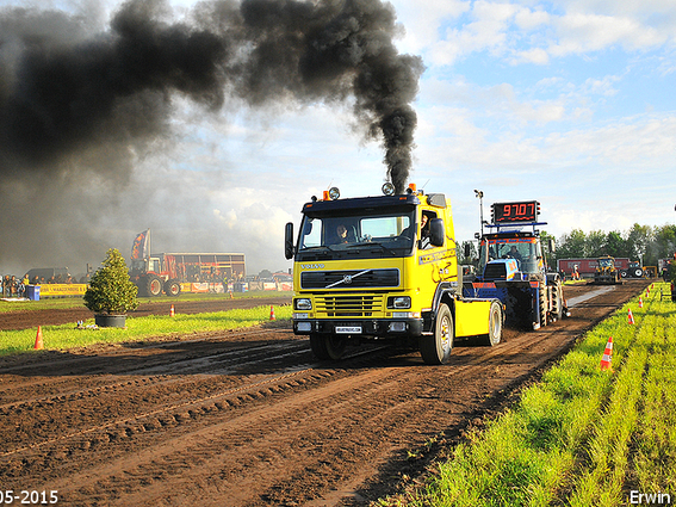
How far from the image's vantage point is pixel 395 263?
845 cm

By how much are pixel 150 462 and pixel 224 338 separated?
33.0 feet

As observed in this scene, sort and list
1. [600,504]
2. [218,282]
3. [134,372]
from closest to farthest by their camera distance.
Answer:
1. [600,504]
2. [134,372]
3. [218,282]

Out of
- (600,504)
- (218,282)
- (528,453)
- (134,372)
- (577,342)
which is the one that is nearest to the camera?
(600,504)

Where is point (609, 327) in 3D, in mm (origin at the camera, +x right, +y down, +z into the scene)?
(7160, 1950, 13479)

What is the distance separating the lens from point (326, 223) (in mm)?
9285

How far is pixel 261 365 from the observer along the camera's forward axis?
31.3 ft

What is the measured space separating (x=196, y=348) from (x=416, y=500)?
938cm

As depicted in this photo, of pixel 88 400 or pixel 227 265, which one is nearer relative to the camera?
pixel 88 400

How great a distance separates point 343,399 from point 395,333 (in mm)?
1894

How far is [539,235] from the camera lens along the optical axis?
1595cm

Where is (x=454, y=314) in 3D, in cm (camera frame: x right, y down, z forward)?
(223, 116, 980)

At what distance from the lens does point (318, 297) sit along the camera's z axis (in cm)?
899

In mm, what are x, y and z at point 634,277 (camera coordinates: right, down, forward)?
(40260, 3248, 69365)

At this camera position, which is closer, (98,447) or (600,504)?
(600,504)

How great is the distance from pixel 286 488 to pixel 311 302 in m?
5.20

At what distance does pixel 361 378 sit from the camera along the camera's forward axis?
8245mm

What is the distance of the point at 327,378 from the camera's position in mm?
8268

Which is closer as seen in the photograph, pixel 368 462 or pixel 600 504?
pixel 600 504

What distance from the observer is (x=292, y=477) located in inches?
164

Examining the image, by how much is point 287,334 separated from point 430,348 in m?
7.03

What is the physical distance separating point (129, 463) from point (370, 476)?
2103 millimetres

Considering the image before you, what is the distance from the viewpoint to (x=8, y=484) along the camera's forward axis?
160 inches
